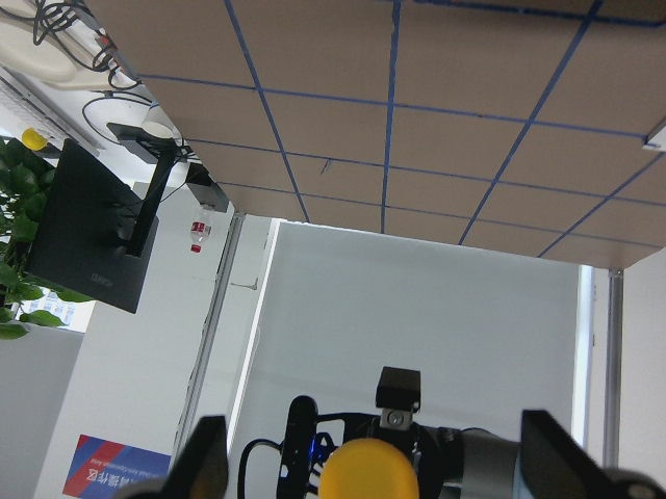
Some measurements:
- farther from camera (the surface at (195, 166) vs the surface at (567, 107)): The surface at (195, 166).
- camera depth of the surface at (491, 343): 2.46 m.
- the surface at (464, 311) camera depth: 2.52 m.
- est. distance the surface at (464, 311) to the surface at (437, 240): 1.15 m.
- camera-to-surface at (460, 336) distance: 2.48 m.
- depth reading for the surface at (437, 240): 1.48 m.
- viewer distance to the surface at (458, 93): 0.78 m.
